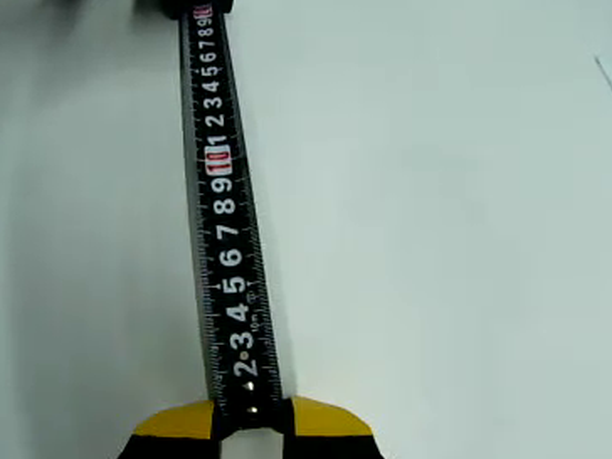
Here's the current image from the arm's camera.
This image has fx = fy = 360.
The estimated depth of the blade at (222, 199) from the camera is 12.4 centimetres.
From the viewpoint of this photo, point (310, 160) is 14.9 centimetres away.
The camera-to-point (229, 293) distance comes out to 11.4 centimetres.
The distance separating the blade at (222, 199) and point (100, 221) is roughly 5.7 centimetres.
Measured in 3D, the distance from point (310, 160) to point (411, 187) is 4.6 centimetres.
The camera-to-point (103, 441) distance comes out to 10.9 centimetres.
